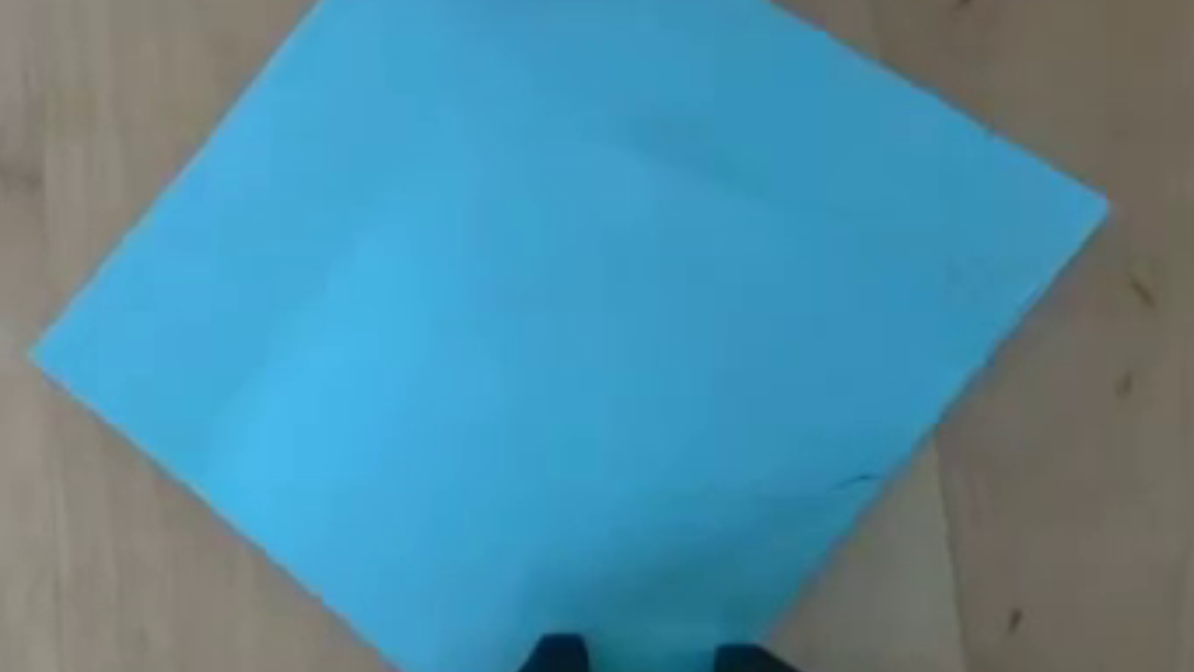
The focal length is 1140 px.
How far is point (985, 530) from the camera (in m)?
0.099
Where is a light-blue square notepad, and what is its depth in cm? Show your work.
Position in the image: (582, 267)
Edge pixels: (318, 594), (783, 15)
Size in pixels = √((783 - 318)² + (594 - 15)²) = 743 px
Real size ≈ 6.9 cm
Depth = focal length × real size / size in pixels = 1140 × 6.9 / 743 = 10.6 cm
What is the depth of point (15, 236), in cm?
11.7
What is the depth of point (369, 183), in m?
0.108
